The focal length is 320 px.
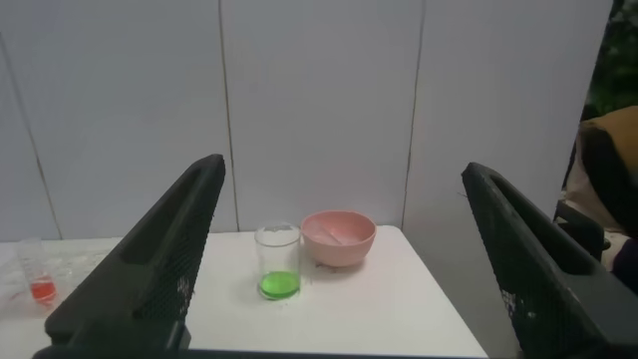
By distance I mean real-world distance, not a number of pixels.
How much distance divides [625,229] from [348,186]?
0.89m

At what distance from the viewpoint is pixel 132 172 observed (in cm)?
69.8

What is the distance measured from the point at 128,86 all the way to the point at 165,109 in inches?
3.20

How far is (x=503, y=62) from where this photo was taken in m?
0.69

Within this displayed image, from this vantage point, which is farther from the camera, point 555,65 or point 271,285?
point 555,65

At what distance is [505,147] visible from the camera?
75.7cm

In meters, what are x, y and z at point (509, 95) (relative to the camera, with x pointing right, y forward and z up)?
(0.429, 0.713, 0.195)

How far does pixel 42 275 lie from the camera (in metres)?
0.49

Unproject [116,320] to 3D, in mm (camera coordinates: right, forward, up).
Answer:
(-40, 64, -27)

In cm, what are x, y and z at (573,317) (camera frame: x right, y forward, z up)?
(5.5, 6.8, -2.9)

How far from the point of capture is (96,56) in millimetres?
617

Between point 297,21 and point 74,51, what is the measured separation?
43.0 cm

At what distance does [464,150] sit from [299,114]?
0.39 m

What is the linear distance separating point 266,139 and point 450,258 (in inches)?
22.37

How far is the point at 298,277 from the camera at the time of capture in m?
0.57

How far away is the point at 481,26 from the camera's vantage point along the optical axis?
655 millimetres

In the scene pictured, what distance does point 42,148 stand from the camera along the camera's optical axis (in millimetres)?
665

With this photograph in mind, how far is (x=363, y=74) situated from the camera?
0.67m

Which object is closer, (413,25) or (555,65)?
(413,25)

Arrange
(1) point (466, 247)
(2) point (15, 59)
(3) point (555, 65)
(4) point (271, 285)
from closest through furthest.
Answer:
(4) point (271, 285), (2) point (15, 59), (3) point (555, 65), (1) point (466, 247)

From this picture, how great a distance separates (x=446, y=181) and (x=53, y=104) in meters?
0.86

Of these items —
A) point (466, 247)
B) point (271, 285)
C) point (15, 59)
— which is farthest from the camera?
point (466, 247)
